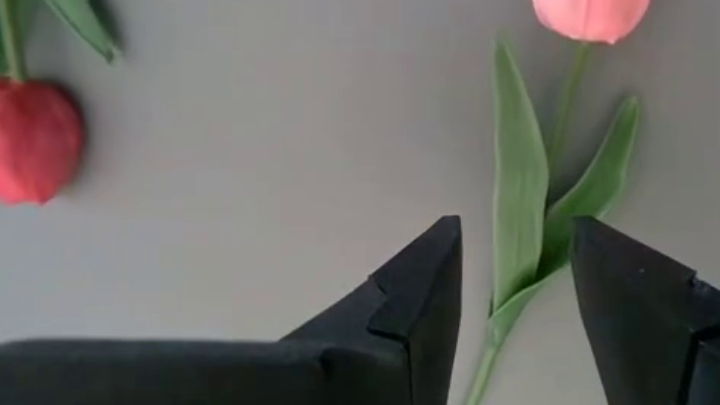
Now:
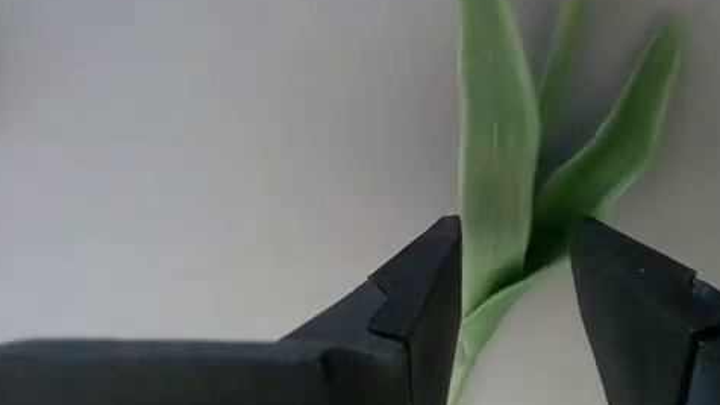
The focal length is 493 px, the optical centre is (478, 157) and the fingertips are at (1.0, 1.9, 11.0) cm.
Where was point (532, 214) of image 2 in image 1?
[543, 233]
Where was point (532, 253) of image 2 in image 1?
[543, 263]
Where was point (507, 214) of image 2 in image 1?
[526, 233]
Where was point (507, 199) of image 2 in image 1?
[526, 222]
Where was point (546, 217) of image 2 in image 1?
[552, 236]
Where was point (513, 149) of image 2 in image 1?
[530, 188]
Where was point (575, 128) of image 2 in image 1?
[567, 175]
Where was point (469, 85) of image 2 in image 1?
[501, 146]
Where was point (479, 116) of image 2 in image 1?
[507, 166]
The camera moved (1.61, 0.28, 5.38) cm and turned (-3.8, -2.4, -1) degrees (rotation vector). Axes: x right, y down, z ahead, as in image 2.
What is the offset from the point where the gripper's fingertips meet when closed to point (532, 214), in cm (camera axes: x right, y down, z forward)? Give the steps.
Match in image 1: (543, 233)
Lens distortion: small
With the camera's turn undone = (543, 233) rotated by (3.8, 2.4, 1) degrees = (562, 201)
Parallax in x = 562 - 532 = 30 px
Pixels from centre = 562 - 478 = 84 px
Depth = (focal length * move right - pixels from centre * move ahead) / parallax = (493 * 1.61 - 84 * 5.38) / 30 = (793.73 - 451.92) / 30 = 341.81 / 30 = 11.4 cm
Right of the camera = (x - centre x) * depth / focal length = (532 - 478) * 11.4 / 493 = 1.2 cm
Down from the camera = (y - centre y) * depth / focal length = (214 - 157) * 11.4 / 493 = 1.3 cm
Offset = (right, down, depth) - fingertips = (1.2, 1.3, 11.4) - (1.0, 1.9, 11.0) = (0.2, -0.6, 0.4) cm
Between the fingers? maybe
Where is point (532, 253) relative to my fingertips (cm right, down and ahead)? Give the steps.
Match in image 1: (543, 263)
Lens distortion: small
With the camera's turn undone = (543, 263) rotated by (3.8, 2.4, 1) degrees = (562, 231)
Parallax in x = 562 - 532 = 30 px
Pixels from centre = 562 - 478 = 84 px
Depth = (focal length * move right - pixels from centre * move ahead) / parallax = (493 * 1.61 - 84 * 5.38) / 30 = (793.73 - 451.92) / 30 = 341.81 / 30 = 11.4 cm
Right of the camera = (x - centre x) * depth / focal length = (532 - 478) * 11.4 / 493 = 1.2 cm
Down from the camera = (y - centre y) * depth / focal length = (253 - 157) * 11.4 / 493 = 2.2 cm
Offset = (right, down, depth) - fingertips = (1.2, 2.2, 11.4) - (1.0, 1.9, 11.0) = (0.2, 0.3, 0.4) cm
Between the fingers? yes
